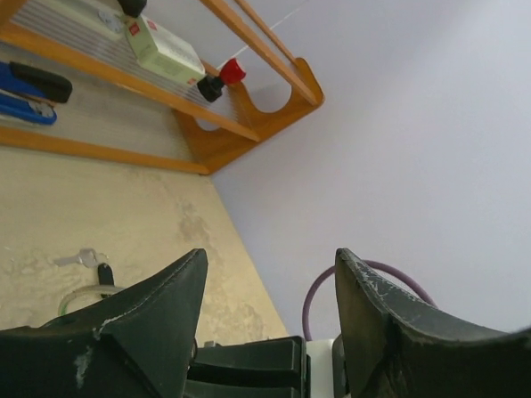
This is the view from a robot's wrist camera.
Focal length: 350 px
[request] Is the right half of the image free of the blue stapler?
1) no
2) yes
[reply] 2
[request] If the items were listed from top to bottom as they appear in the image, would the blue stapler come after the small silver key located at (x=87, y=257)?
1) yes
2) no
[reply] 2
[request] Would telling the robot to swing its gripper rightward in the camera frame send it toward it or away from it, with respect to the small silver key located at (x=87, y=257)?
1) toward it
2) away from it
[reply] 2
[request] Treating the picture as a map oriented with south at the top, which is further south: the blue stapler or the small silver key located at (x=87, y=257)?
1) the small silver key
2) the blue stapler
[reply] 2
